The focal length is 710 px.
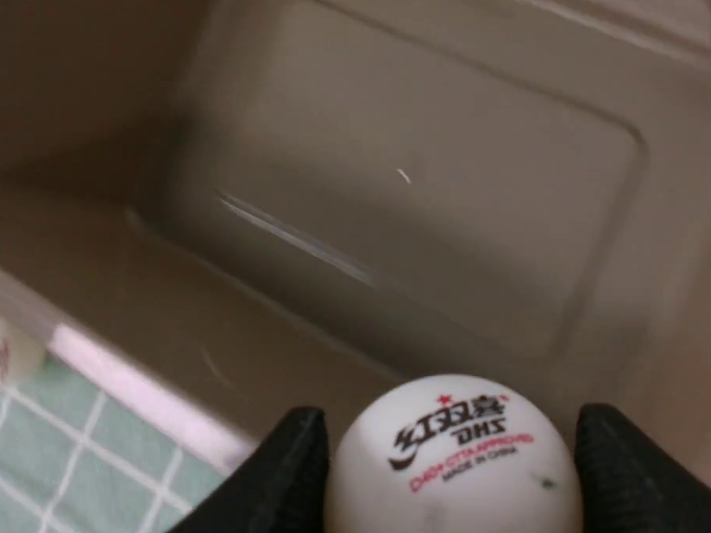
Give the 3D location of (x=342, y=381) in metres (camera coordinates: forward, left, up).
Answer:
(0.274, 0.005, -0.044)

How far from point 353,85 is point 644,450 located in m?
0.252

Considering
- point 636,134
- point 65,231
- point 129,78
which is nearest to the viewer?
point 636,134

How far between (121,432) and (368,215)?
0.155 meters

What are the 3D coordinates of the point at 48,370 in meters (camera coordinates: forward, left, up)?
(0.365, 0.148, -0.051)

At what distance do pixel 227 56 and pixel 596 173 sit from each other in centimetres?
18.0

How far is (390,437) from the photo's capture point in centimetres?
10.4

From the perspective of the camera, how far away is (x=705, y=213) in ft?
0.841

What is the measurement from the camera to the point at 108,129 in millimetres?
349

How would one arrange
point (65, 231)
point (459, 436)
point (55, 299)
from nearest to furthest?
point (459, 436) → point (55, 299) → point (65, 231)

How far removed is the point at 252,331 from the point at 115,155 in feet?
0.414

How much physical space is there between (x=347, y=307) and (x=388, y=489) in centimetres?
21.3

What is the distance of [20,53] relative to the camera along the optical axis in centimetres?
30.7

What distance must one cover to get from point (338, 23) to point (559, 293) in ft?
0.512

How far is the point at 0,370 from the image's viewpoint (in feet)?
1.219

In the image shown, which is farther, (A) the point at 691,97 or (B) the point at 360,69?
(B) the point at 360,69

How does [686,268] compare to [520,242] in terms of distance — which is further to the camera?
[520,242]

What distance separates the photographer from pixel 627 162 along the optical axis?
27.2 cm

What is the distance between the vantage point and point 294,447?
0.101 m

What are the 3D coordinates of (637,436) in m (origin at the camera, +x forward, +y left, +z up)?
(0.097, -0.040, -0.024)

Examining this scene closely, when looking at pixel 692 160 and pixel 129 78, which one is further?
pixel 129 78

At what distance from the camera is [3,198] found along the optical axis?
0.993ft

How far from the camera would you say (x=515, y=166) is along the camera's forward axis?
0.289 meters
